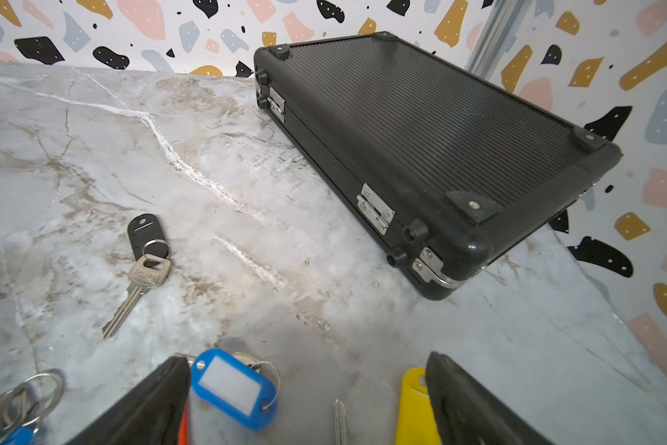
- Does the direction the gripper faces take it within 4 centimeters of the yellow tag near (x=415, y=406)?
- nope
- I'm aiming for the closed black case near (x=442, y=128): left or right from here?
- right
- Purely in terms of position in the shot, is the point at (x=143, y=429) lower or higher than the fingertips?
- lower
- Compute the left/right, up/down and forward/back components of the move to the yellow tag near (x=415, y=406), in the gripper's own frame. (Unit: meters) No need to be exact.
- right 0.06 meters / down 0.06 meters / forward 0.02 meters
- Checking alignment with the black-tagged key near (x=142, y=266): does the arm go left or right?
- left
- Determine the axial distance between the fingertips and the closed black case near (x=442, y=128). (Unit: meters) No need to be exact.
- 0.15 meters
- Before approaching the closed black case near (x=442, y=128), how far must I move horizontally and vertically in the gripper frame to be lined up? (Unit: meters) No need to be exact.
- right 0.10 meters / up 0.06 meters
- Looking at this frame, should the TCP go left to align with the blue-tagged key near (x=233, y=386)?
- yep
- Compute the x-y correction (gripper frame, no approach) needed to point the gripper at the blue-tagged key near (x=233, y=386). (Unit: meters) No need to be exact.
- left 0.04 meters / down 0.04 meters
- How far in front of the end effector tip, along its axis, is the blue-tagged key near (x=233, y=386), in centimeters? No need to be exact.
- 2 centimeters
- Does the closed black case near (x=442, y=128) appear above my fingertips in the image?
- yep
